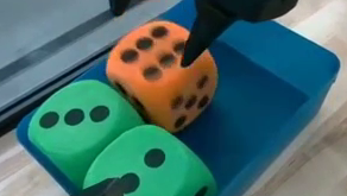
depth of the spot at pixel (130, 175)
(in cm) Roughly is fine.
29cm

Along the viewing direction, how far away is the spot at pixel (111, 25)? (in cm) Roughly is fine.
185cm

Which lies at the greater depth: the spot at pixel (39, 75) or the spot at pixel (256, 194)?
The spot at pixel (39, 75)

Estimate depth: the spot at pixel (192, 67). (in cm) Roughly is fine.
35cm

Judge whether the orange-red die @ (162, 74) lies more than 70cm away from the camera.
No

